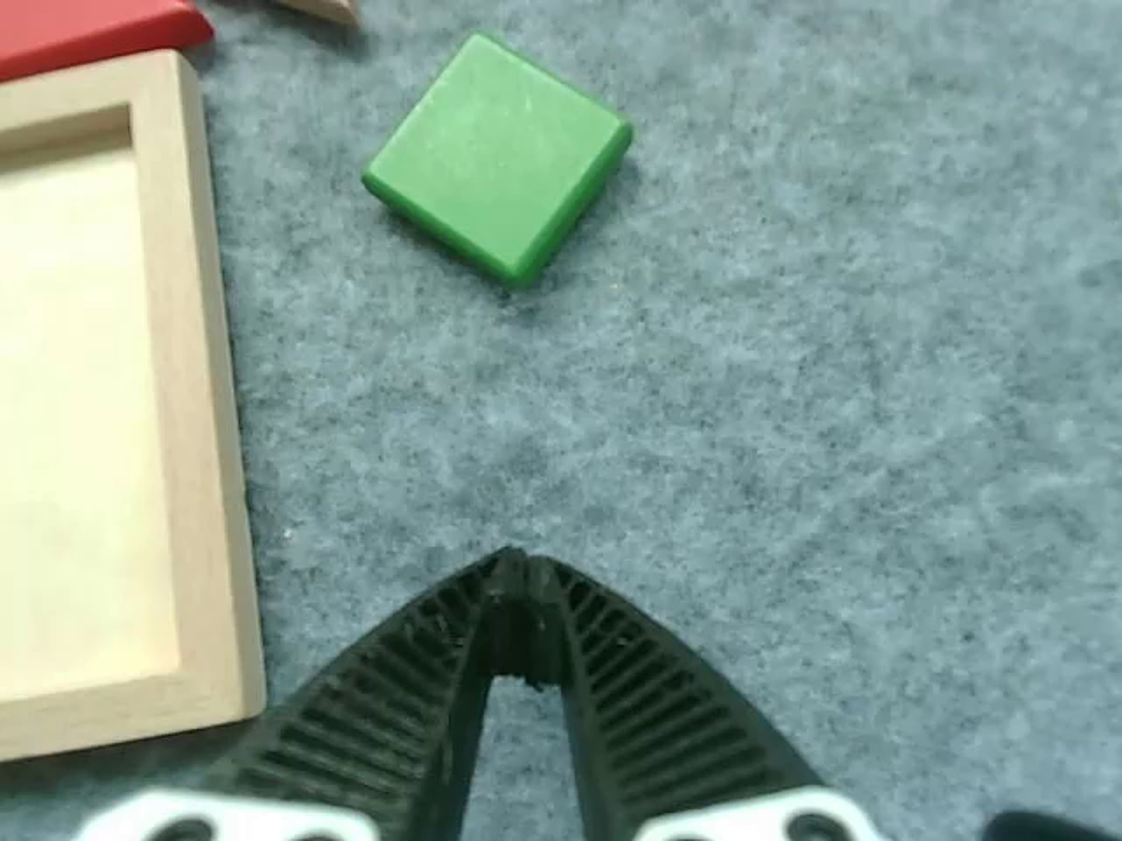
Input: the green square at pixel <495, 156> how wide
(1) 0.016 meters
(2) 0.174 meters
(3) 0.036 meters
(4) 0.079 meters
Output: (3)
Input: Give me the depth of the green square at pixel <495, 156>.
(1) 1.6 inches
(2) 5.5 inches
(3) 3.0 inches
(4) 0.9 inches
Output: (2)
